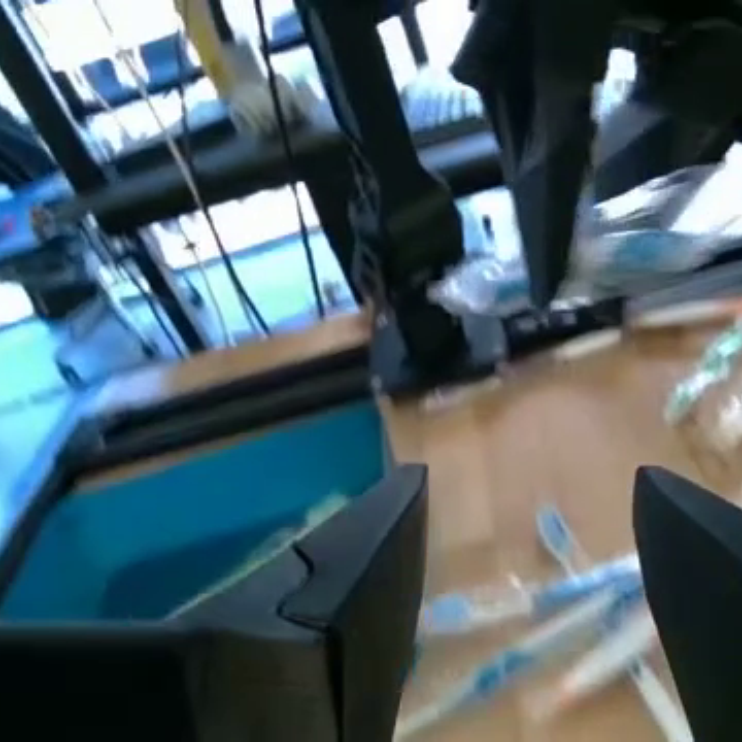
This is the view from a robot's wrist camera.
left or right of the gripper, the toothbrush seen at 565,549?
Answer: Right.
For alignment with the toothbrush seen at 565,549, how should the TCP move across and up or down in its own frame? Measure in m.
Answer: Right 0.049 m, down 0.182 m.
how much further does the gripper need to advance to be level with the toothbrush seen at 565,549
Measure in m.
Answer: 0.250 m.
